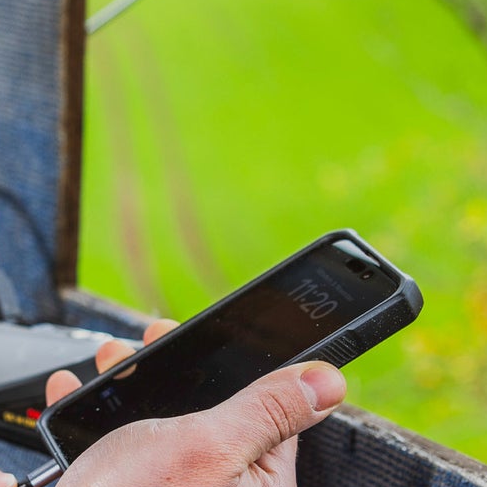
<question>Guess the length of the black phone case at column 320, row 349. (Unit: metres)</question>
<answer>approximately 0.145 metres</answer>
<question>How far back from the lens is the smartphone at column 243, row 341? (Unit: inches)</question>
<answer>approximately 26.3 inches</answer>
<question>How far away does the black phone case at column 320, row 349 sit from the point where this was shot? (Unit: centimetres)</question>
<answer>approximately 62.5 centimetres</answer>
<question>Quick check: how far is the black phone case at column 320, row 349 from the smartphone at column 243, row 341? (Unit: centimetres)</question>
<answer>approximately 4.7 centimetres</answer>
